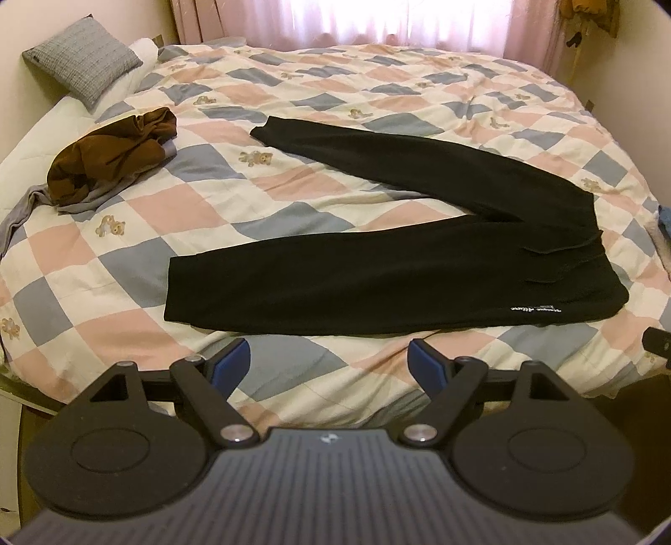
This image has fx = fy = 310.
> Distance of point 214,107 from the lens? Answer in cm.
About 79.1 centimeters
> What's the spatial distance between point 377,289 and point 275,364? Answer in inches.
About 7.5 inches
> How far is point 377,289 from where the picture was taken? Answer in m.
About 0.483 meters
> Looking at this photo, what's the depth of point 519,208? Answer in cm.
About 57.0 centimeters
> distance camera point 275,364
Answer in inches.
About 17.1 inches
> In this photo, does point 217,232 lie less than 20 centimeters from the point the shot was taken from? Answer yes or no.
No
